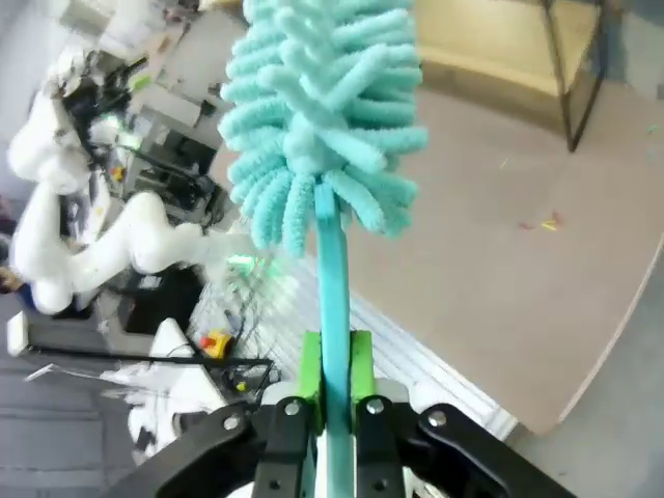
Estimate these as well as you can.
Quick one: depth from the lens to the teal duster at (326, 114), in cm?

10.6 cm.

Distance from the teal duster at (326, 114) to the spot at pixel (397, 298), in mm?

611 mm.

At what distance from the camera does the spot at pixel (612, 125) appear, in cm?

48.7 cm.

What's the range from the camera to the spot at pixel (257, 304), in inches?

44.6 in.

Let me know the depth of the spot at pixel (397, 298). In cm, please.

69.3 cm.

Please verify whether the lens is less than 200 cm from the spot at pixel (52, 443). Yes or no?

No.

